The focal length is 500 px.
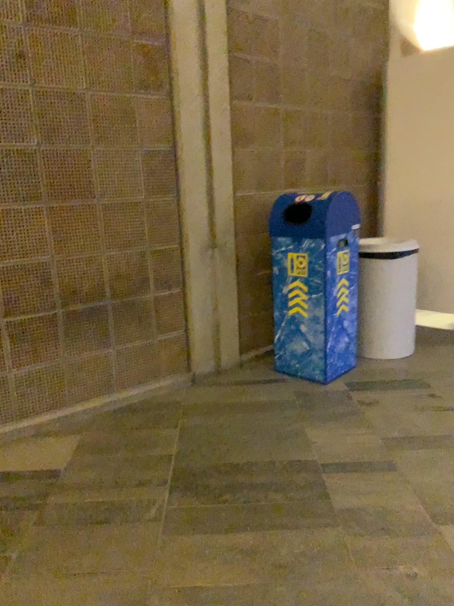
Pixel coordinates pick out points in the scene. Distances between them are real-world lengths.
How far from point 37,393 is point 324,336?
5.01 feet

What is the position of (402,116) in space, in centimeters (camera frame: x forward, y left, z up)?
(362, -126, 129)

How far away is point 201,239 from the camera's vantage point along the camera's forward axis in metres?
2.84

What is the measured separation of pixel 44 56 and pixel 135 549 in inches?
79.7

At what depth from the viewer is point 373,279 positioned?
3.12 meters

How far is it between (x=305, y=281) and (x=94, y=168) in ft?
4.11

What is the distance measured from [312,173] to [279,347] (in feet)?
4.16

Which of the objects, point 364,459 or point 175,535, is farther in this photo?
point 364,459

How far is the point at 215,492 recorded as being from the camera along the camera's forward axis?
1.87 meters

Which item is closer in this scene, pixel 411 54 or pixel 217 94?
pixel 217 94

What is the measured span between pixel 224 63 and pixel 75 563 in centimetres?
247

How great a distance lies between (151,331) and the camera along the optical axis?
109 inches

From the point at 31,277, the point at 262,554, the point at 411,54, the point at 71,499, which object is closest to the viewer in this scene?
the point at 262,554

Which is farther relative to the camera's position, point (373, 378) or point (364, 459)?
point (373, 378)

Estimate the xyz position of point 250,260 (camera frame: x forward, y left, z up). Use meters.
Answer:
(3.12, -0.15, 0.22)

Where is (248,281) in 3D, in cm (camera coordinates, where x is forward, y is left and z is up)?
(313, -14, 9)

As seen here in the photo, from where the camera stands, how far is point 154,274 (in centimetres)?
271

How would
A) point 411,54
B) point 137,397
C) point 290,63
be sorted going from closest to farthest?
point 137,397 → point 290,63 → point 411,54

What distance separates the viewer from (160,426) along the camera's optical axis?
242 centimetres

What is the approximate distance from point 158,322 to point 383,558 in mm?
1649

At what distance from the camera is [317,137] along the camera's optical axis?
344 centimetres

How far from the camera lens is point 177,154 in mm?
2688

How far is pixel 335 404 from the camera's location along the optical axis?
2.57 meters
